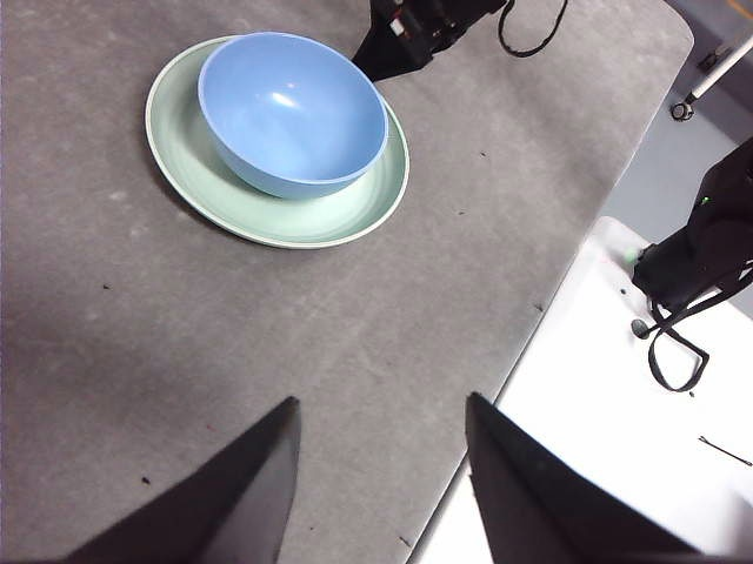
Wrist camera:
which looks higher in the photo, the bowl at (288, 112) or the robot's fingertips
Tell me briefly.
In the photo, the bowl at (288, 112) appears higher than the robot's fingertips.
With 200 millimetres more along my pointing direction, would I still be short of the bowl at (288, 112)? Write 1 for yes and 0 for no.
1
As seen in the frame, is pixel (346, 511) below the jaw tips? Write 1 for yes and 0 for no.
1.
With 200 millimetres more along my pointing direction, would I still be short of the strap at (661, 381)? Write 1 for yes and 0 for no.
1
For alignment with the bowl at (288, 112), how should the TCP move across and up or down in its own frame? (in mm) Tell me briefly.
You'd move 80 millimetres left and 49 millimetres up.
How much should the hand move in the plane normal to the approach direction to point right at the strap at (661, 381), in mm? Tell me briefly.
Go 238 millimetres right and 171 millimetres down.
